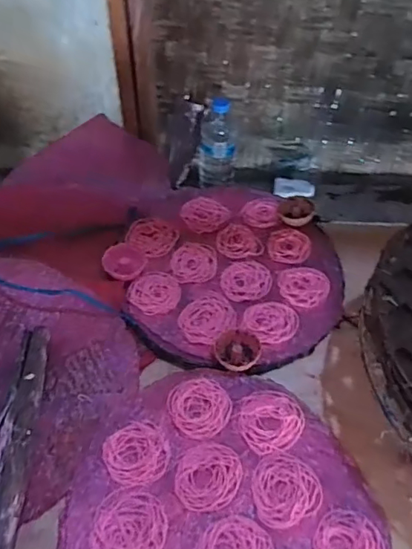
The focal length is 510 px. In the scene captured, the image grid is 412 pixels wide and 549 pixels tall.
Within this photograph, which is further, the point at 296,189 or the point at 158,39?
the point at 296,189

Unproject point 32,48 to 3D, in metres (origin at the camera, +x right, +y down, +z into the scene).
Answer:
(-0.290, -0.377, 0.864)

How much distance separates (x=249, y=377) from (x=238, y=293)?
13.9cm

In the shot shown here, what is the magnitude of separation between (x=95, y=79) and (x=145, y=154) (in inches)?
5.91

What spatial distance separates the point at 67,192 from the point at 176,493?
551 millimetres

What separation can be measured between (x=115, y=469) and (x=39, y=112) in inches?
25.69

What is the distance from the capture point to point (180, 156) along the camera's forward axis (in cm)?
99.5

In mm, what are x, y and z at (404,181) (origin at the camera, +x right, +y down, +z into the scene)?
(419, -196, 1058)

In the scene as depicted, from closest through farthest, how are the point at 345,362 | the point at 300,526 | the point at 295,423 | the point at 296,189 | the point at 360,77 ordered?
the point at 300,526, the point at 295,423, the point at 345,362, the point at 360,77, the point at 296,189

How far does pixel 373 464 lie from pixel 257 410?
15.6cm

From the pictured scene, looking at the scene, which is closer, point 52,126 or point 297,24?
point 297,24

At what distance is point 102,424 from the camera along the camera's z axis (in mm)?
634

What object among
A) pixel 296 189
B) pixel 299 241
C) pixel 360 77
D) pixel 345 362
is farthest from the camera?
pixel 296 189

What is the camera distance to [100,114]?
92.0 cm

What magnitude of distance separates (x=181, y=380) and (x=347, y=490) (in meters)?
0.24

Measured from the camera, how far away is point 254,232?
0.83 m

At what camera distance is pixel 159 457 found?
60.2 centimetres

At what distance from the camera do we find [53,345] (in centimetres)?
67.3

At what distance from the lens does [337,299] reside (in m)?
0.75

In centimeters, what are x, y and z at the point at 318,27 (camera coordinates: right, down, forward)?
(18.6, -40.8, 83.9)

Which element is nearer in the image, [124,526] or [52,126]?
[124,526]

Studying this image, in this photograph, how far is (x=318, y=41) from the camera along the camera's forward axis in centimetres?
85.6

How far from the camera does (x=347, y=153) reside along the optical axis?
1016 mm
